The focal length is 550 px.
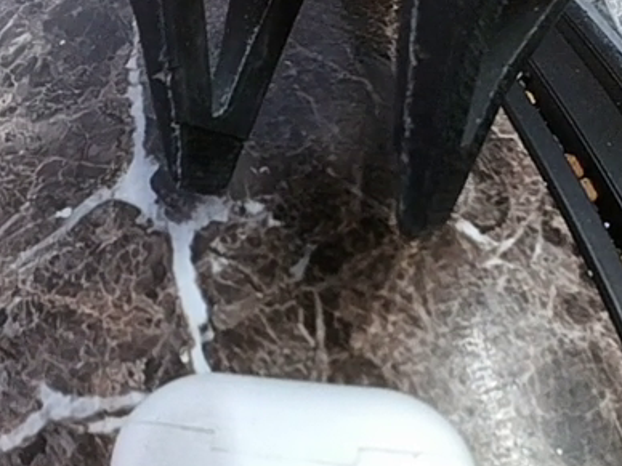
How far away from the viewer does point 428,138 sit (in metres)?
0.080

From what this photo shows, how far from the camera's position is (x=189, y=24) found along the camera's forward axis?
10.1cm

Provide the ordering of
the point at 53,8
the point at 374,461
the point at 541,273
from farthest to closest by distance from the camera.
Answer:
the point at 53,8, the point at 541,273, the point at 374,461

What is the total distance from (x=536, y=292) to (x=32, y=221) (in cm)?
14.0

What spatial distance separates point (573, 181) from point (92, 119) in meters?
0.152

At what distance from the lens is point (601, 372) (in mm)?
109

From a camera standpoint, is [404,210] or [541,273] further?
[541,273]

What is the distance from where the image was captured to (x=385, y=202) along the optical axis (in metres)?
0.142

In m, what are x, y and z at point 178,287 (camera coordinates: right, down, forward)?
(-0.033, 0.013, 0.133)

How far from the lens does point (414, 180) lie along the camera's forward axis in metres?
0.084

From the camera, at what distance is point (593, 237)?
0.130 metres

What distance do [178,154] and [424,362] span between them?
0.222 ft

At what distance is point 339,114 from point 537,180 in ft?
0.201

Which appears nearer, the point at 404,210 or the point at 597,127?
the point at 404,210

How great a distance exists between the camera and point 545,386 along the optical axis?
0.359 feet

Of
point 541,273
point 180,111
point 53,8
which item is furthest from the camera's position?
point 53,8

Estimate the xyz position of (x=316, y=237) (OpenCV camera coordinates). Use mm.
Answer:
(1, 1, 137)

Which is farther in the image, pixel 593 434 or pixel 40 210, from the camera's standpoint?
pixel 40 210

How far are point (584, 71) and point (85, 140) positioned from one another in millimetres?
169

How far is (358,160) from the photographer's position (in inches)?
5.97

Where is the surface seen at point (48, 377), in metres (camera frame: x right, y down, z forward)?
(-0.065, 0.034, 0.121)

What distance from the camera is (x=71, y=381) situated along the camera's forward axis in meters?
0.120

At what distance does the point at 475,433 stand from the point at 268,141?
98 millimetres
